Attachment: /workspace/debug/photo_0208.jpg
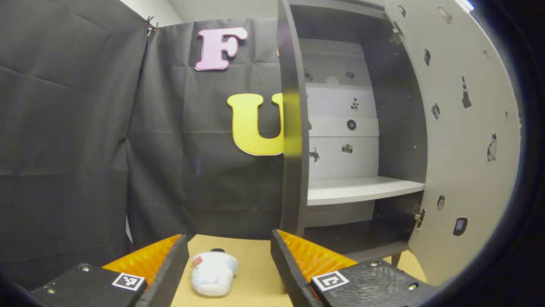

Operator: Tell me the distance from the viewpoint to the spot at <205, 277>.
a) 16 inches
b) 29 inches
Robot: a
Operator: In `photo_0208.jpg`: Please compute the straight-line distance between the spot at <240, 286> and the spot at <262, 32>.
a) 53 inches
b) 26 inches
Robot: a
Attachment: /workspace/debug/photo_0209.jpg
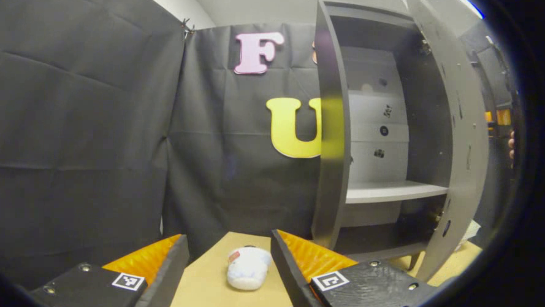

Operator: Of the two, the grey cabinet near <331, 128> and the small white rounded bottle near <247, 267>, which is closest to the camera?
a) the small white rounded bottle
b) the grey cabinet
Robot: a
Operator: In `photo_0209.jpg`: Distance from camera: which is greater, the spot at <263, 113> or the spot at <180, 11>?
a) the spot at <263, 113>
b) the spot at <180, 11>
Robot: b
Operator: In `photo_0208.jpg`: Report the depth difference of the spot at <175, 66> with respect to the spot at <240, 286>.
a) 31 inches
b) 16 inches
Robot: b
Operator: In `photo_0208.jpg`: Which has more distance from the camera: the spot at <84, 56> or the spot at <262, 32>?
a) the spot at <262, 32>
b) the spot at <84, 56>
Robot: a
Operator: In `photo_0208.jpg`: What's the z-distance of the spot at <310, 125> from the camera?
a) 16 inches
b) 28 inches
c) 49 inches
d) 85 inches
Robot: b
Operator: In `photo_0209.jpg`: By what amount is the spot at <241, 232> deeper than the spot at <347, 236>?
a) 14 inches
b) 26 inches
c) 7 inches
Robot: a
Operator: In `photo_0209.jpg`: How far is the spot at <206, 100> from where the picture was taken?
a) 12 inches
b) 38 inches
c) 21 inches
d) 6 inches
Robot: b
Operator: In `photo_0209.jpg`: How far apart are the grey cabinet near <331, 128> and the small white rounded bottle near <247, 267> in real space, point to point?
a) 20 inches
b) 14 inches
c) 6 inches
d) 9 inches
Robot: a
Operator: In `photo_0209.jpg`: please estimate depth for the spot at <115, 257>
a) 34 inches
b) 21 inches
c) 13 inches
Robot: b
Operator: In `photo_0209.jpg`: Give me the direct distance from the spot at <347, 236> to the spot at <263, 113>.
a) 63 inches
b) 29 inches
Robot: b
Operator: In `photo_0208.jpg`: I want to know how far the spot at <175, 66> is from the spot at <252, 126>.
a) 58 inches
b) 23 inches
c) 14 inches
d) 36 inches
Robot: b
